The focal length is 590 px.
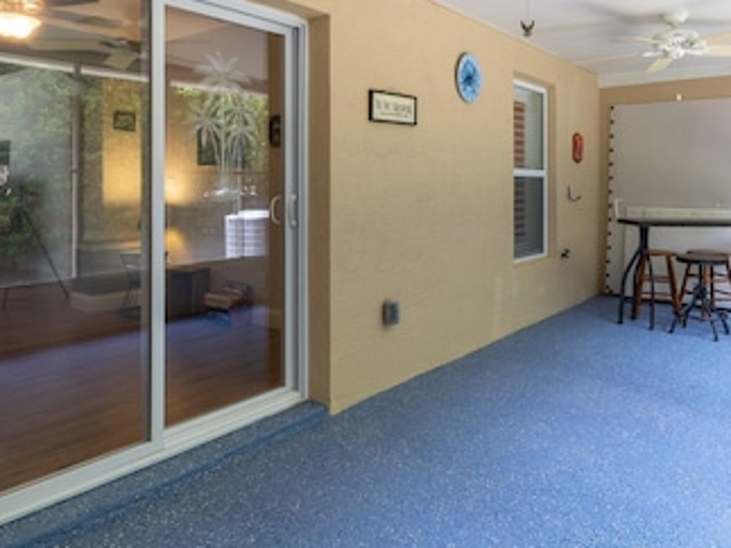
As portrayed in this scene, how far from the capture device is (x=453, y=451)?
114 inches

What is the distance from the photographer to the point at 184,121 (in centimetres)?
262

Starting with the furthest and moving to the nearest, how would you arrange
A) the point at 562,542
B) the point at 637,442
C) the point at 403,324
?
1. the point at 403,324
2. the point at 637,442
3. the point at 562,542

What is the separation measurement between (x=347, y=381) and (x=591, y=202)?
4.20m

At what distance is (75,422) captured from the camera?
8.27ft

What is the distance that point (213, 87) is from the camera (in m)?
2.76

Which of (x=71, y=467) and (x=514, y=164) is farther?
(x=514, y=164)

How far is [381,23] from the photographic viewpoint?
333cm

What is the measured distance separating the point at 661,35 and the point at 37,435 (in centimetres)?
455

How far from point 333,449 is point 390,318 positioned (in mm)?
946

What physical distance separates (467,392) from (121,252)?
86.5 inches

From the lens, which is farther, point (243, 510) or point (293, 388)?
point (293, 388)

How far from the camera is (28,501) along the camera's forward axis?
219 centimetres

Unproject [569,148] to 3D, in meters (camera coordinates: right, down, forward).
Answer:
(2.00, -1.27, 5.85)

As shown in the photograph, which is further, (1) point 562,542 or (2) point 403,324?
(2) point 403,324

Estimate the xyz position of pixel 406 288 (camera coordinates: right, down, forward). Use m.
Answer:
(0.24, 0.07, 3.74)

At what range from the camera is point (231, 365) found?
312 cm

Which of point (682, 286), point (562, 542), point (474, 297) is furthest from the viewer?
point (682, 286)

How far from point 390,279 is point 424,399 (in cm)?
72

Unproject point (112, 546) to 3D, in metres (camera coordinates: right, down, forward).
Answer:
(-0.89, 0.93, 2.13)

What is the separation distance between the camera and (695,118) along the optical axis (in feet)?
19.7

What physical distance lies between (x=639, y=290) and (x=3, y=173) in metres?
5.12

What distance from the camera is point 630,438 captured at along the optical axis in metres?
3.08
